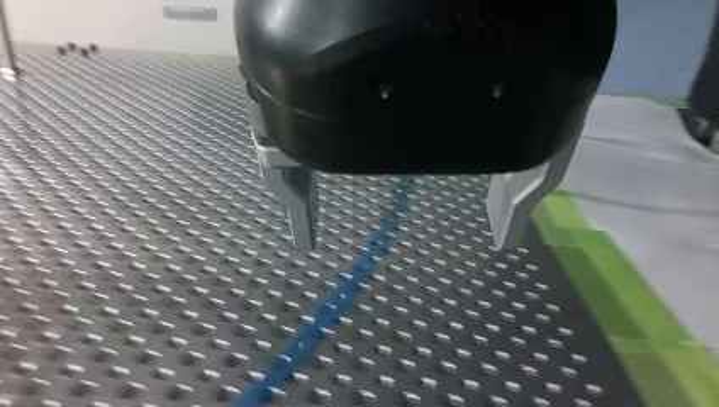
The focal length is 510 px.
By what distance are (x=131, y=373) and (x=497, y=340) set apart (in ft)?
0.58

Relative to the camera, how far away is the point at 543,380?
9.81 inches

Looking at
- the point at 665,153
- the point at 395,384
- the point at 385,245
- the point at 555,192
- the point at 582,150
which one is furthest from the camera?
the point at 665,153

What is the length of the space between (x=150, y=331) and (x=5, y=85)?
46.5 cm

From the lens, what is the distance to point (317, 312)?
278 millimetres

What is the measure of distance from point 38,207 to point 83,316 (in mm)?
130

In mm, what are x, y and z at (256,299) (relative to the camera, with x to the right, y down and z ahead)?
(-59, 44, 282)

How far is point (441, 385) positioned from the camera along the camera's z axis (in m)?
0.24

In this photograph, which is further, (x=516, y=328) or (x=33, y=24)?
(x=33, y=24)

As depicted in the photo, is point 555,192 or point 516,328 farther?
point 555,192

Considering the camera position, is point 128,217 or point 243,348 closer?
point 243,348

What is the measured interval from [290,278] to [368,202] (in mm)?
117

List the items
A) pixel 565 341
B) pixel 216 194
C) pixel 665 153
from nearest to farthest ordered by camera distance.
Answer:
pixel 565 341 → pixel 216 194 → pixel 665 153

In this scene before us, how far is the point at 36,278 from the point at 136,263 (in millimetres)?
50

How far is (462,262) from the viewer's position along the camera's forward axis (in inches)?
13.09

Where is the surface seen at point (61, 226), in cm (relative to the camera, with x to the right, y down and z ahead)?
(-19.4, 0.4, 33.1)

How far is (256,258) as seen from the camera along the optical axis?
0.32 metres

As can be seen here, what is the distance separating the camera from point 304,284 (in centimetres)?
29.8

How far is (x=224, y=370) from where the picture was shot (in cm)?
23.7

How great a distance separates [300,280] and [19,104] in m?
0.40

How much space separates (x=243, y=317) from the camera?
269 mm

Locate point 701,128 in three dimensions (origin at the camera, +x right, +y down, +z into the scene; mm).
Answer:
(465, -127, 715)

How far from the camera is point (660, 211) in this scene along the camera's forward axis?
1.453 ft
